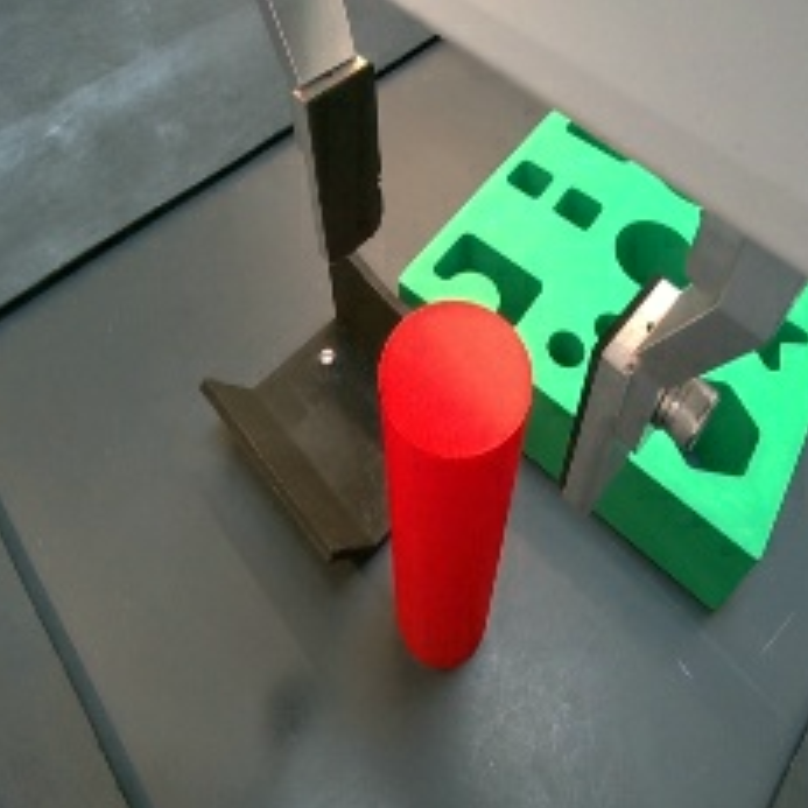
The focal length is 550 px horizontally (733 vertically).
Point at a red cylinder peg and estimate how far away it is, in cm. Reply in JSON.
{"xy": [449, 480], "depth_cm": 17.2}
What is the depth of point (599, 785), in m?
0.26
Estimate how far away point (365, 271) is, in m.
0.33
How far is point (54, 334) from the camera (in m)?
0.38
